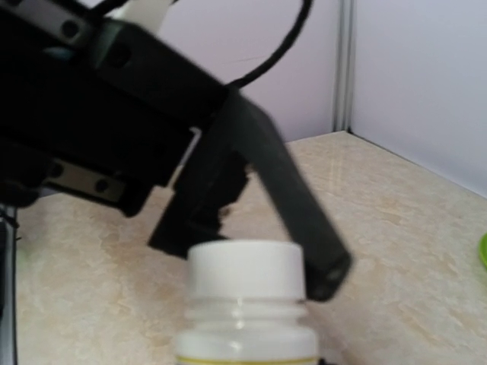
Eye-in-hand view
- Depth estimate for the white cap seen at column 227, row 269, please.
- 3.1 inches
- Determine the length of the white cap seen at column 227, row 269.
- 1.0 inches
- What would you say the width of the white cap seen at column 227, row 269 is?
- 0.5 inches
